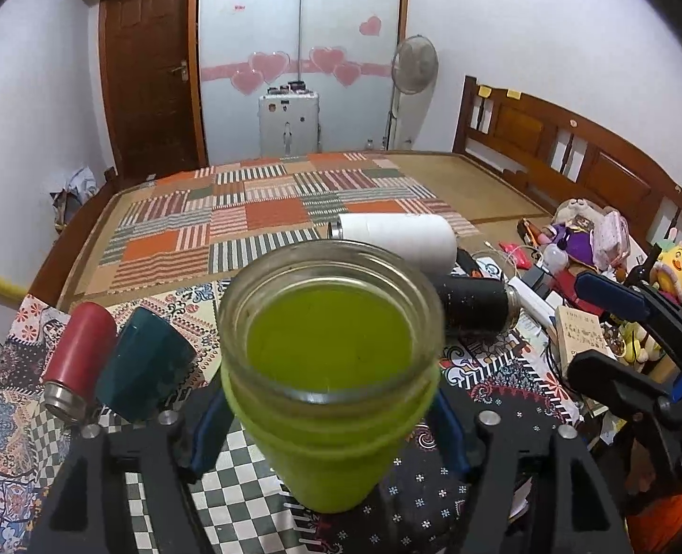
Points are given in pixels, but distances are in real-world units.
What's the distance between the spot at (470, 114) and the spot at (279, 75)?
around 128 centimetres
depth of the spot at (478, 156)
around 146 centimetres
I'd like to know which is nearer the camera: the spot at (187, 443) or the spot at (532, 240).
the spot at (187, 443)
